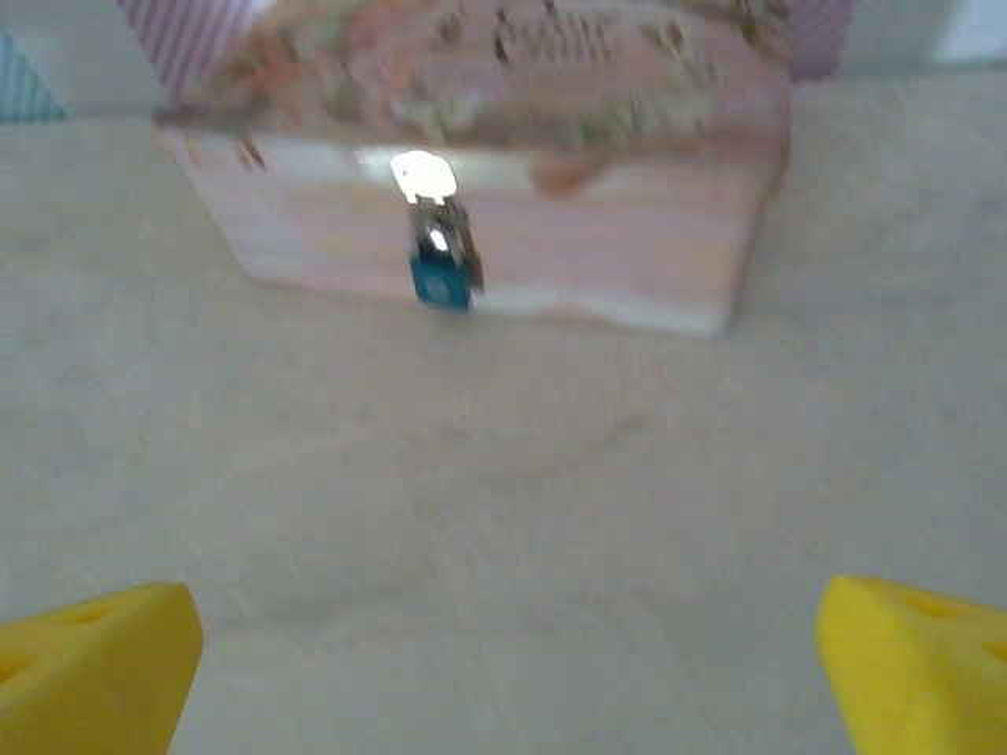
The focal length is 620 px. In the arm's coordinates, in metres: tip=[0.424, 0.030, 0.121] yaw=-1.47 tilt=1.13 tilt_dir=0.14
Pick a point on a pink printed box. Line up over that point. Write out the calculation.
Pink printed box: pixel (609, 134)
Going straight down, the gripper lands at: (539, 735)
Gap right in the image ≈ 0.036 m
Gap up in the image ≈ 0.168 m
Image right, in the arm's axes = (cos(yaw), sin(yaw)) = (cos(-1.47), sin(-1.47)) = (0.101, -0.995)
Image up, in the arm's axes = (-sin(yaw), cos(yaw)) = (0.995, 0.101)
Move = gap right * image right + gap up * image up = 0.036 * (0.101, -0.995) + 0.168 * (0.995, 0.101) = (0.171, -0.019) m
Goal = tip + move = (0.424, 0.030) + (0.171, -0.019) = (0.595, 0.011) m
Length of the move = sqrt(0.171^2 + (-0.019)^2) = 0.172 m
Lined up before the move (within 0.02 m)? 0.172 >= 0.02, so no
